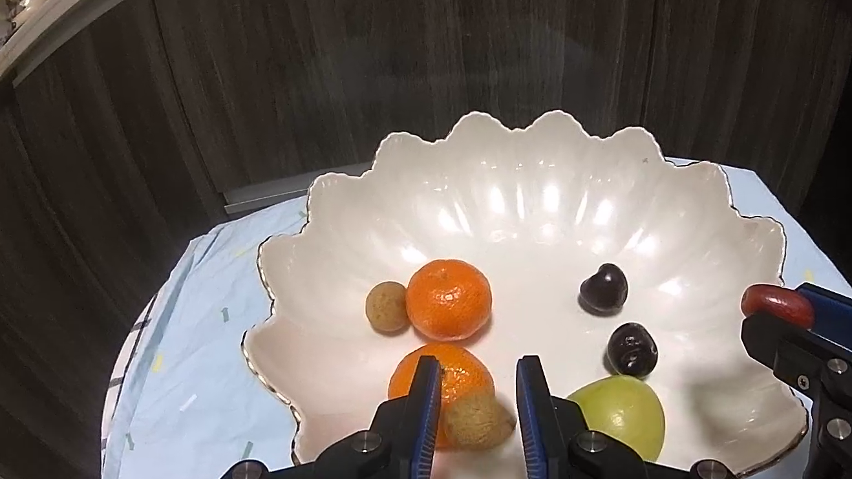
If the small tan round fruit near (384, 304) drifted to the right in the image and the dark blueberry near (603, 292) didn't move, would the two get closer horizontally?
Yes

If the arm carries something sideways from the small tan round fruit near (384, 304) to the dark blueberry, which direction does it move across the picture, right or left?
Right

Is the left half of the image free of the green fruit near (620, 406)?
Yes

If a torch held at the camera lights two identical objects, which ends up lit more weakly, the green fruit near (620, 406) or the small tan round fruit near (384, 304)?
The small tan round fruit

